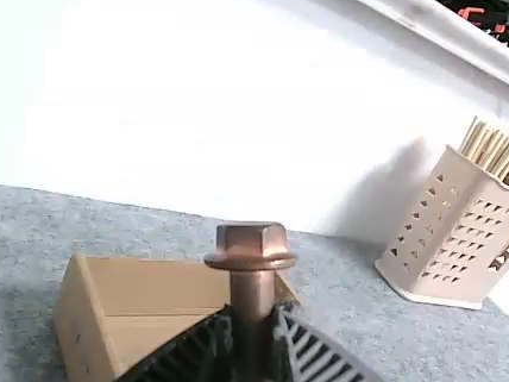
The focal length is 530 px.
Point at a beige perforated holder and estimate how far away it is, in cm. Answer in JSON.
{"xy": [470, 224], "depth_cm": 60.0}
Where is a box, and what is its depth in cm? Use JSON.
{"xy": [121, 305], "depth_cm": 35.5}
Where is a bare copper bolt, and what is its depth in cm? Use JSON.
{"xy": [251, 250], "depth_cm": 11.9}
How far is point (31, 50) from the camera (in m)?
0.41
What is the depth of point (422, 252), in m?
0.62
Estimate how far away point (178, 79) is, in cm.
47.5
